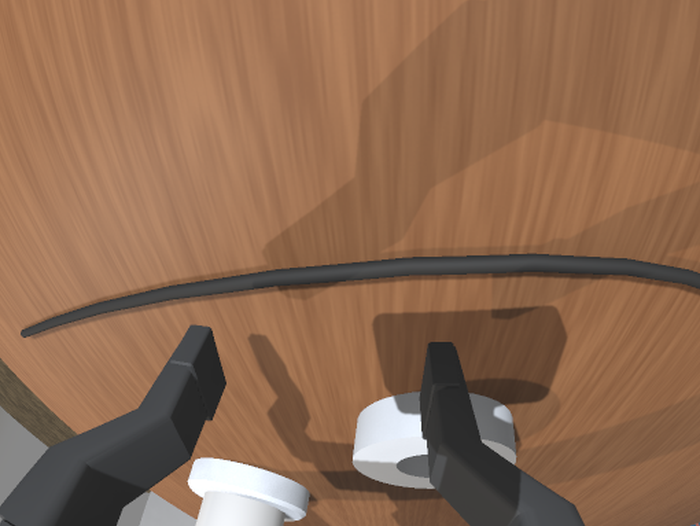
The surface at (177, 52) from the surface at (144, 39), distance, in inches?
0.4 in or so.
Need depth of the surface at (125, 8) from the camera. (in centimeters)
That's 6.9 cm.
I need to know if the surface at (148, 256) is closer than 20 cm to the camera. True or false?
True
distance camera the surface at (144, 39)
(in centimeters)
Depth: 7.3 cm.
